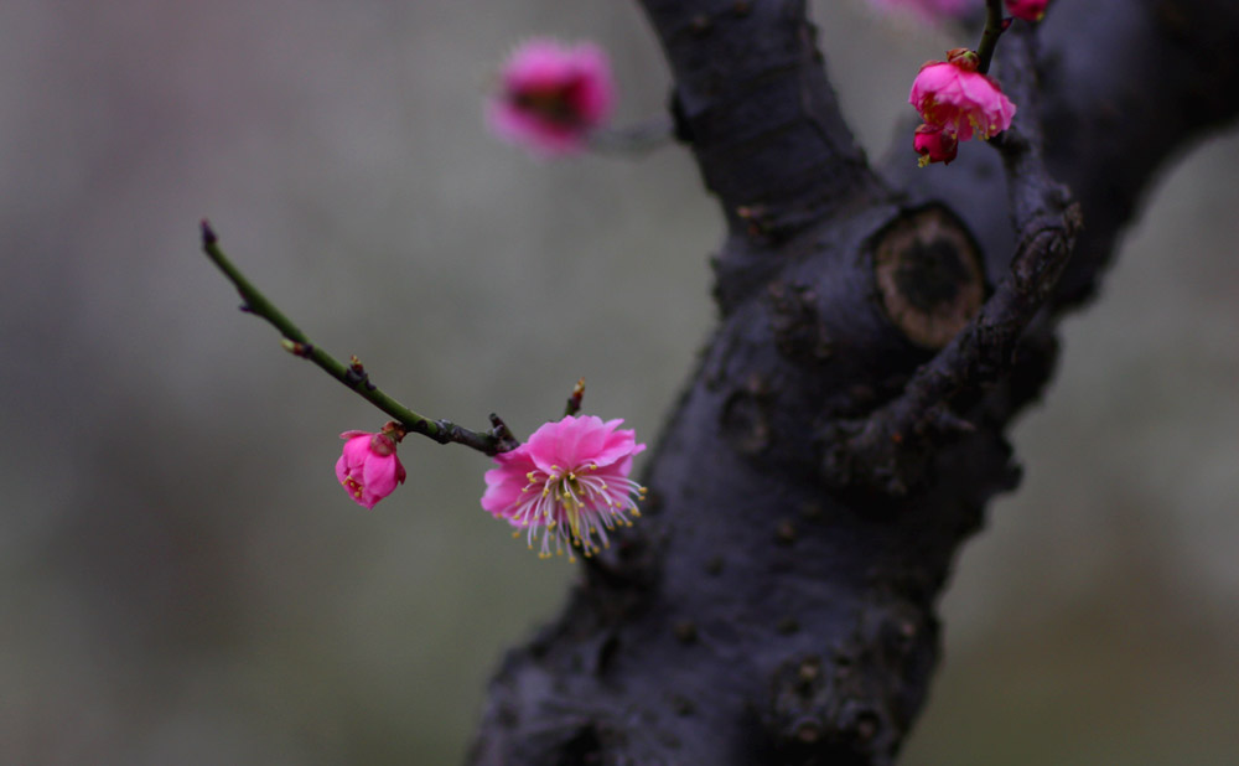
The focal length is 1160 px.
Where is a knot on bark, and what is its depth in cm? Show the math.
Position in the image: (928, 275)
Edges: (918, 210), (939, 347)
Size in the image = sqrt((939 - 918)^2 + (347 - 210)^2) = 139 px
True size ≈ 2.8 cm
Distance from the camera = focal length * true size / size in the image = 1160 * 2.8 / 139 = 23.4 cm
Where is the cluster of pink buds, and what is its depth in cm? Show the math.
Position in the image: (955, 105)
Edges: (923, 166), (976, 56)
Size in the image = sqrt((976 - 923)^2 + (166 - 56)^2) = 122 px
True size ≈ 1.8 cm
Distance from the camera = focal length * true size / size in the image = 1160 * 1.8 / 122 = 17.1 cm
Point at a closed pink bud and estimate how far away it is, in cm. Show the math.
Position in the image: (369, 465)
Edges: (361, 505), (389, 424)
Size in the image = sqrt((389 - 361)^2 + (505 - 424)^2) = 86 px
True size ≈ 1.4 cm
Distance from the camera = focal length * true size / size in the image = 1160 * 1.4 / 86 = 18.9 cm
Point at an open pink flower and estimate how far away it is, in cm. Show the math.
Position in the image: (568, 484)
Edges: (487, 510), (644, 448)
Size in the image = sqrt((644 - 487)^2 + (510 - 448)^2) = 169 px
True size ≈ 2.9 cm
Distance from the camera = focal length * true size / size in the image = 1160 * 2.9 / 169 = 19.9 cm
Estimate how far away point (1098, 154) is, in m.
0.284
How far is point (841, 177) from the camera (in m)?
0.243
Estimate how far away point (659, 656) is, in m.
0.244
